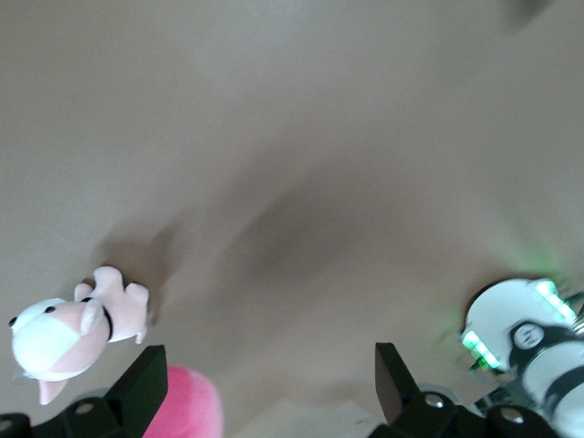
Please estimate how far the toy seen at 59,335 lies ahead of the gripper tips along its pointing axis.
0.270m
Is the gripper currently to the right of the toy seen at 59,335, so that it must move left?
yep
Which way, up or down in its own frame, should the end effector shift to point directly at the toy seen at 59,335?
down
